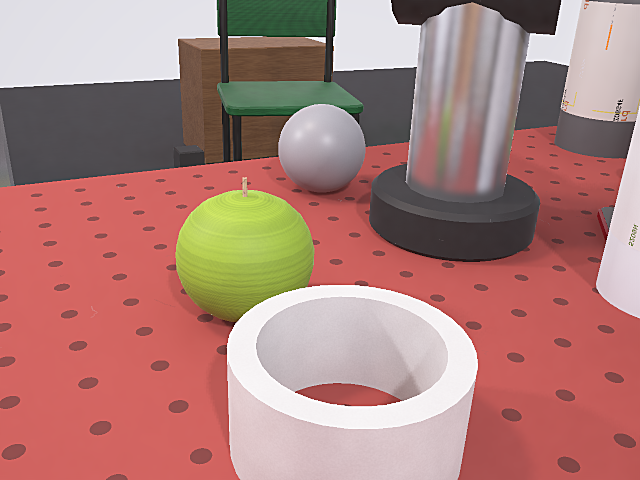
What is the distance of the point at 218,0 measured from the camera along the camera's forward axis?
213.9cm

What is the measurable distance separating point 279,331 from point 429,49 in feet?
0.77

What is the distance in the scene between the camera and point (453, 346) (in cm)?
25.1

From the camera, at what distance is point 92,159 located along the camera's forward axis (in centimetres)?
287.0

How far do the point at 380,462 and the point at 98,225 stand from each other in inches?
12.78

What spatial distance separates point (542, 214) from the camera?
51.8cm

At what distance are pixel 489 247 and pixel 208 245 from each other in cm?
20.3

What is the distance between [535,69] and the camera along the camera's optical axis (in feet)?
18.86

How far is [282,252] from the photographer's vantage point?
319mm

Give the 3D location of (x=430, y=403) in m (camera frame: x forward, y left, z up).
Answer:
(0.219, -0.038, -0.057)

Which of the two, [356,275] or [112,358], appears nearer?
[112,358]

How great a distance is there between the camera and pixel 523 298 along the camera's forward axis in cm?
38.8

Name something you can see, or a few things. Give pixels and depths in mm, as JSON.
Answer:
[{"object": "ball", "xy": [321, 148], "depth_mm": 500}]

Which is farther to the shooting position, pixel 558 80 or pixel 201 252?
pixel 558 80

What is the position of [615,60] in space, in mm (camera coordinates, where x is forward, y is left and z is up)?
(638, -300, 182)

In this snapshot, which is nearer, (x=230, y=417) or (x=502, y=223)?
(x=230, y=417)

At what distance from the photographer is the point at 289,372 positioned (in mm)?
290

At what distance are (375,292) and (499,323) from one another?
107 mm
